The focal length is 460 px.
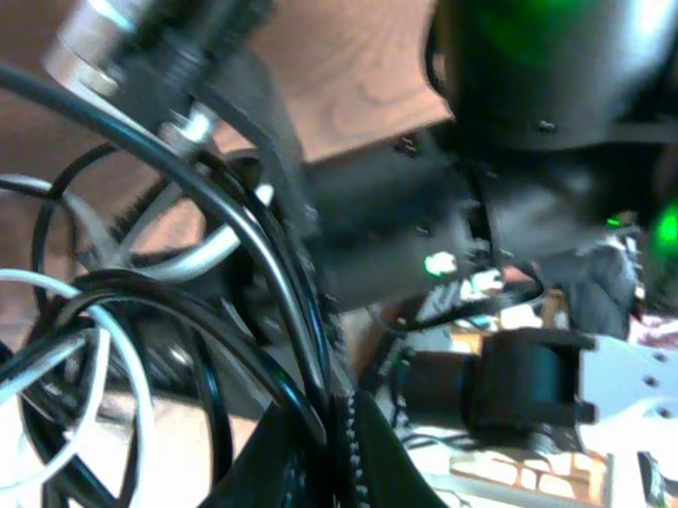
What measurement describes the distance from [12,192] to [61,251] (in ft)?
0.107

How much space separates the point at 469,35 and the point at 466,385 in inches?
11.07

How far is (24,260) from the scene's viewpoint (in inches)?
7.62

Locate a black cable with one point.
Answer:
[274,268]

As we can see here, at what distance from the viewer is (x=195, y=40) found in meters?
0.104

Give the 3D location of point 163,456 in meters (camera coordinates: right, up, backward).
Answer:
(-0.093, -0.107, -0.239)

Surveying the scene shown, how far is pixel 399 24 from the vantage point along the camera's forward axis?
52.7cm

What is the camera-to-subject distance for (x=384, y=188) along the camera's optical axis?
0.471 feet

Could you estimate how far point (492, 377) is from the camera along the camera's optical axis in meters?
0.320

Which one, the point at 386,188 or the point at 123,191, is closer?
the point at 386,188

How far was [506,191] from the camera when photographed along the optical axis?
0.455 ft

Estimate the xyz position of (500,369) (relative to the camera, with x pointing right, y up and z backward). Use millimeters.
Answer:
(111, -79, -318)

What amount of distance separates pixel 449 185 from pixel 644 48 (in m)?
0.057

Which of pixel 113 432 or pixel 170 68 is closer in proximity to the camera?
pixel 170 68

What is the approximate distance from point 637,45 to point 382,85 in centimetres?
39.8

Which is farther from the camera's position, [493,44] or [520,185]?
[520,185]

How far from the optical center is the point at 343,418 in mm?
83

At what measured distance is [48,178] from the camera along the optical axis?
20.4 centimetres
